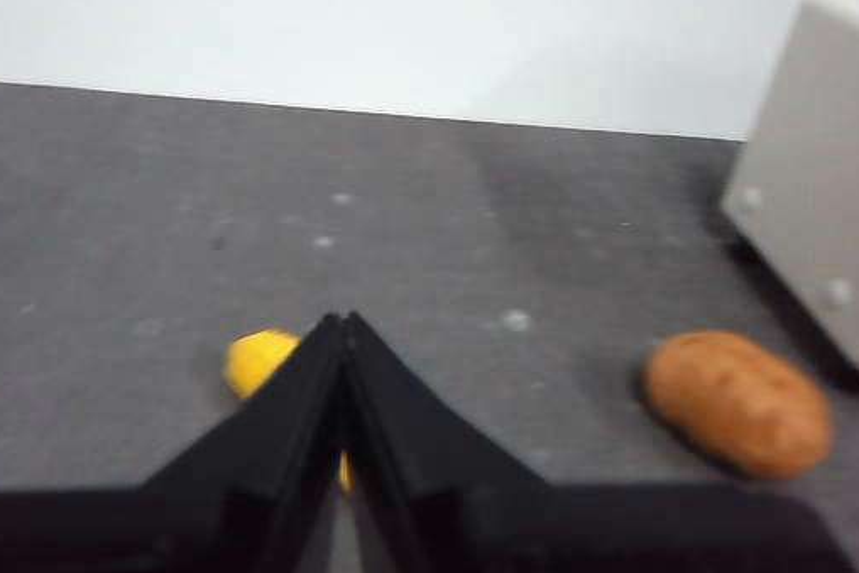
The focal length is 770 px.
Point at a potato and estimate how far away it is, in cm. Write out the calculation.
Position in the image: (739, 401)
Edge pixels: (709, 452), (769, 352)
Size in pixels = sqrt((769 - 709)^2 + (452 - 352)^2) = 117 px
Real size ≈ 6.2 cm
Depth = focal length * real size / size in pixels = 770 * 6.2 / 117 = 40.8 cm
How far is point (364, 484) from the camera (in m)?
0.103
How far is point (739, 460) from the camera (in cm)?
39.4
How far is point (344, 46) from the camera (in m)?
0.767
